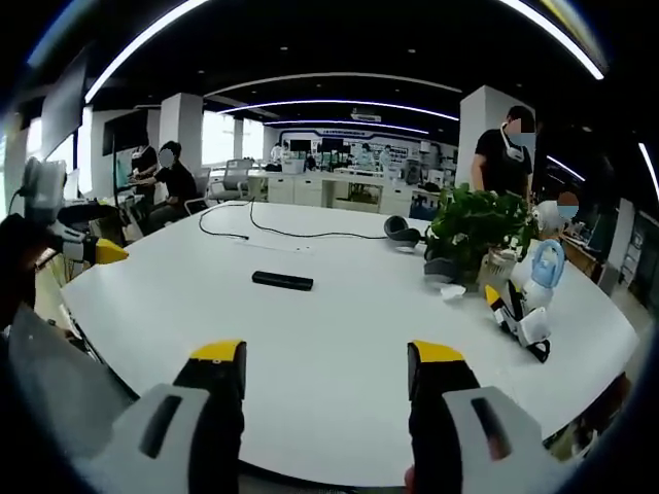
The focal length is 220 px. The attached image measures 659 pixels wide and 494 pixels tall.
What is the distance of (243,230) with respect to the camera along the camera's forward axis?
0.831 metres

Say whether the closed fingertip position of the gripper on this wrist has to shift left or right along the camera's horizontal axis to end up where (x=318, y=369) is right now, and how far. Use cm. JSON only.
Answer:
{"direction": "left", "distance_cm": 2.5}

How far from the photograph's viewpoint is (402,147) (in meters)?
5.565

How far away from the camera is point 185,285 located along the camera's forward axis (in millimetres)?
449

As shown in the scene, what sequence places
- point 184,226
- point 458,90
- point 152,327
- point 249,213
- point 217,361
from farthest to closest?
1. point 458,90
2. point 249,213
3. point 184,226
4. point 152,327
5. point 217,361

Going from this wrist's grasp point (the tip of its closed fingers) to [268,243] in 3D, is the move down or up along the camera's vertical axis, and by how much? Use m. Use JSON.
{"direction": "up", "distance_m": 0.066}

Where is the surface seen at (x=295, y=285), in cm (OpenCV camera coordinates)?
(-7.5, 8.9, 49.0)

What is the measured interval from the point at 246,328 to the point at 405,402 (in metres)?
0.294

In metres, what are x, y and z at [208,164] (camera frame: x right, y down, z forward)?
(-3.085, -2.135, 4.720)

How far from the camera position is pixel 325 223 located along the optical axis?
0.945m

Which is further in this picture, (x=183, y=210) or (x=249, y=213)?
(x=183, y=210)

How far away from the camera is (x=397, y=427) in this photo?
19.7 cm

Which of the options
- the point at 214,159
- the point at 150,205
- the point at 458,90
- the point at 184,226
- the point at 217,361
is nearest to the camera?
the point at 217,361

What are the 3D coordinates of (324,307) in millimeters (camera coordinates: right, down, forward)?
(-6, 124, 434)

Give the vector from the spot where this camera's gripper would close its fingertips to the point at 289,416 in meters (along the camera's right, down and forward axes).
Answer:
(-0.060, 0.163, 0.086)

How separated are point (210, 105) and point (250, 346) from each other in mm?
6060

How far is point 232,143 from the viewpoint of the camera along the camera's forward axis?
211.16 inches

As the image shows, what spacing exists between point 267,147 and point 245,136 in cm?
76.1

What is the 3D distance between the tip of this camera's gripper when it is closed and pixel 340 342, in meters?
0.247

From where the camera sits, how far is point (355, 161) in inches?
215.48

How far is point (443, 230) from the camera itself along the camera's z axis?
0.567 metres

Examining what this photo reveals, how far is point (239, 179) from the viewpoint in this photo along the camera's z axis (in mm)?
2876

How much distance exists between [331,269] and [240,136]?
6440 mm

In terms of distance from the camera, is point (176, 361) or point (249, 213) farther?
point (249, 213)

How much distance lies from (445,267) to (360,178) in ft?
8.837

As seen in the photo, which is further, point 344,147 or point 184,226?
point 344,147

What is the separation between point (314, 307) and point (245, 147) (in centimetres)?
638.7
